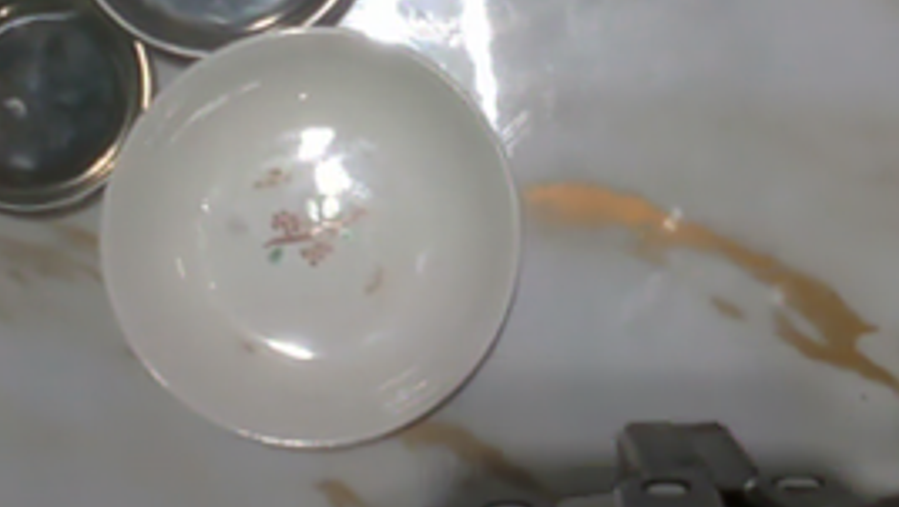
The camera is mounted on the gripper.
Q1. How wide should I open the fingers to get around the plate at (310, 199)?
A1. 10.4 cm

